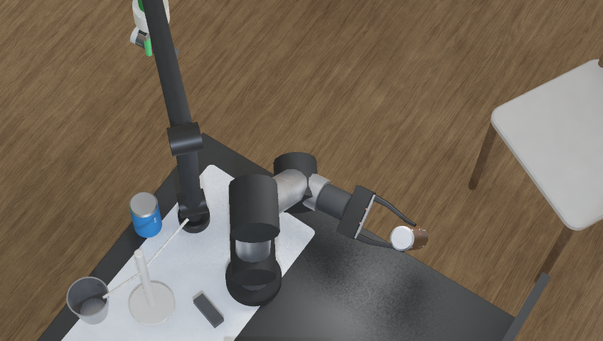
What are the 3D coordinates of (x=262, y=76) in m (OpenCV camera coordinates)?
(-0.136, -0.324, 3.851)

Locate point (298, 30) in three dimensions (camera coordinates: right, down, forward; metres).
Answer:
(-0.011, -0.491, 3.940)

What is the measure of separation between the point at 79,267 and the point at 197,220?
101.6 cm

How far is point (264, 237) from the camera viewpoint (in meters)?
2.248

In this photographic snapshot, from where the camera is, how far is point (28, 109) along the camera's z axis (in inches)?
148.34

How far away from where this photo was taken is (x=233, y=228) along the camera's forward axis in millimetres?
2202

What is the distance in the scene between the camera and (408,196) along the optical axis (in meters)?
3.656

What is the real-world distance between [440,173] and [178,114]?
163.7 cm

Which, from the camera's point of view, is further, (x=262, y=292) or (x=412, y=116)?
(x=412, y=116)

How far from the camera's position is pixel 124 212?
3603 millimetres

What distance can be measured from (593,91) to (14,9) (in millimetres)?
2008

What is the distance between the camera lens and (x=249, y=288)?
2543 mm

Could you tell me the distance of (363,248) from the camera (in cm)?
264.4

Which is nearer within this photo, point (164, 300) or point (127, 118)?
point (164, 300)

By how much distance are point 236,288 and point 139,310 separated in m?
0.225

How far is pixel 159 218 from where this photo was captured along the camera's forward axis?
2.600 m
